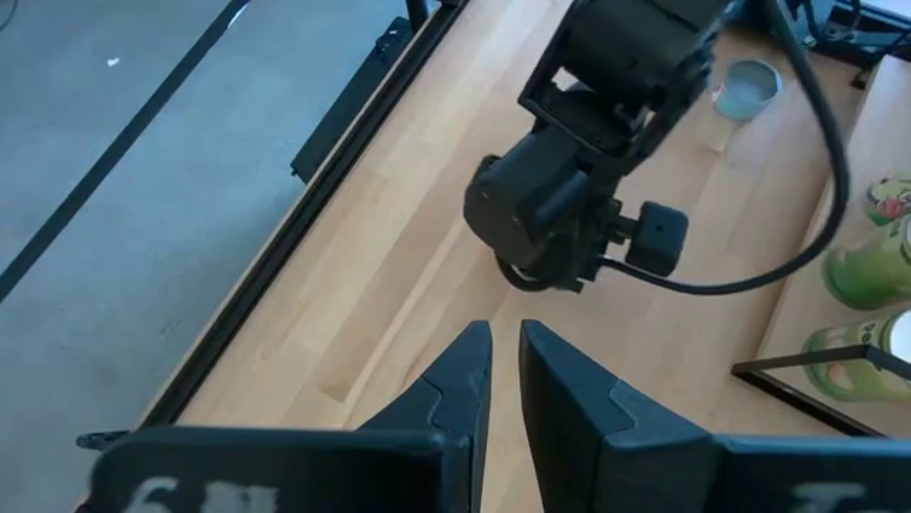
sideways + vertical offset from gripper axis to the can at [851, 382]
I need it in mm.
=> Right 313 mm, then down 168 mm.
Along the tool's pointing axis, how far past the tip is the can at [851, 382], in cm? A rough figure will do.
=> 22 cm.
